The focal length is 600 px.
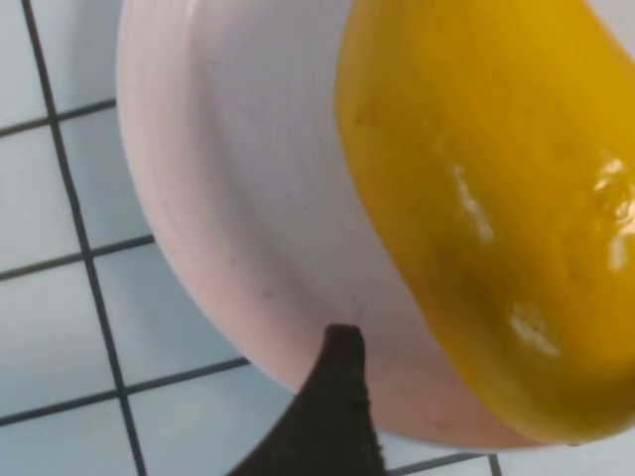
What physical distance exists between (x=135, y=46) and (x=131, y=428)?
0.356ft

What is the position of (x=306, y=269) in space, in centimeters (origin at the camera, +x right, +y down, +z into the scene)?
(-0.2, 0.7, 17.2)

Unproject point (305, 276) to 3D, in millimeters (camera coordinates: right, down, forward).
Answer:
(-2, 9, 171)

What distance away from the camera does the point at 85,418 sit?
0.578 feet

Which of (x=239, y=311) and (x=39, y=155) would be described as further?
(x=39, y=155)

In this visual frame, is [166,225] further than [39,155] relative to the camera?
No

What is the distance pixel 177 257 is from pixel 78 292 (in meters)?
0.041

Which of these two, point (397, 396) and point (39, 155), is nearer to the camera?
point (397, 396)

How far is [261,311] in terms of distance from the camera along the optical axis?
16.3 cm

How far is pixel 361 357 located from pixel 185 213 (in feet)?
0.275

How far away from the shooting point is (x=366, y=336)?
16.9 cm

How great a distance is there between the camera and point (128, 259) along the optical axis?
17.7 centimetres

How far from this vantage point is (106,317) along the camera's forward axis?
0.177 meters

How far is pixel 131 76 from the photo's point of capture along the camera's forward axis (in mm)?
163

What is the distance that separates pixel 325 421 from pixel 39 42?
0.157 meters

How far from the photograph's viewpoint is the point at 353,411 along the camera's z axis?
0.082 m

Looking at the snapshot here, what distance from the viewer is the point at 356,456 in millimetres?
72

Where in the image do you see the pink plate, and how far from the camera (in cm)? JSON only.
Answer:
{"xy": [229, 178], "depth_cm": 17.3}

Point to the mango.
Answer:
[496, 198]
